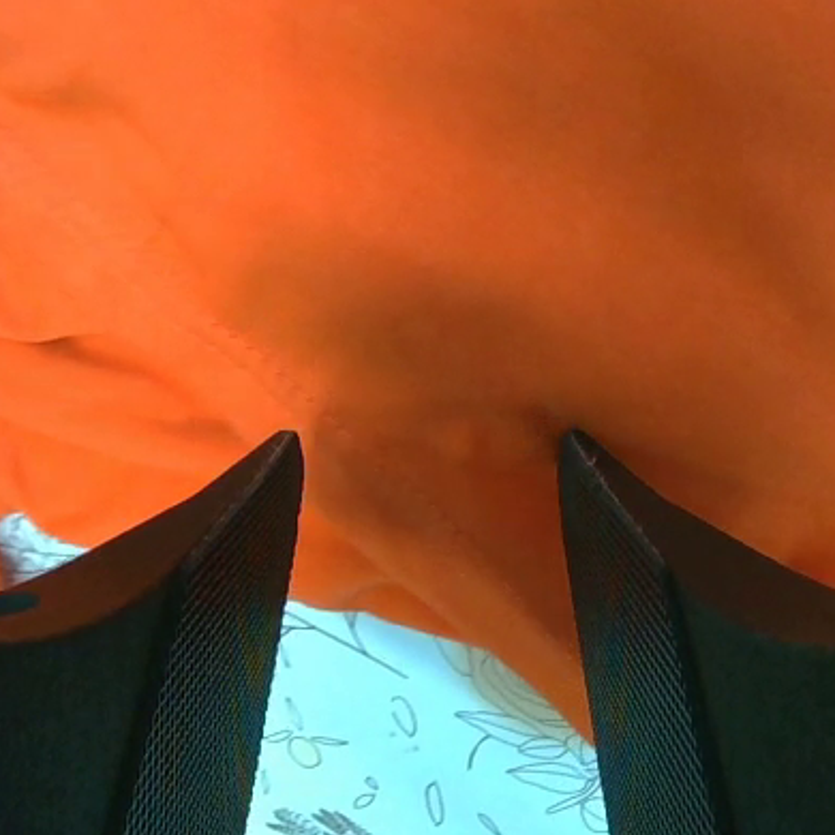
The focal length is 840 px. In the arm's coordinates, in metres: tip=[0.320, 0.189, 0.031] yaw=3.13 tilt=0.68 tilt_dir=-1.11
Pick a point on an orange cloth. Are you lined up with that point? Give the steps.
Orange cloth: at (422, 146)
Going straight down, the gripper lands at: (440, 438)
Gap right in the image ~ -0.002 m
Gap up in the image ~ 0.053 m
Image right, in the arm's axes = (cos(yaw), sin(yaw)) = (cos(3.13), sin(3.13)) = (-1.000, 0.012)
Image up, in the arm's axes = (-sin(yaw), cos(yaw)) = (-0.012, -1.000)
Move = gap right * image right + gap up * image up = -0.002 * (-1.000, 0.012) + 0.053 * (-0.012, -1.000) = (0.001, -0.053) m
Goal = tip + move = (0.320, 0.189) + (0.001, -0.053) = (0.321, 0.136) m
Distance to move = sqrt(0.001**2 + (-0.053)**2) = 0.053 m
Lined up (within 0.02 m)? 0.053 >= 0.02, so no
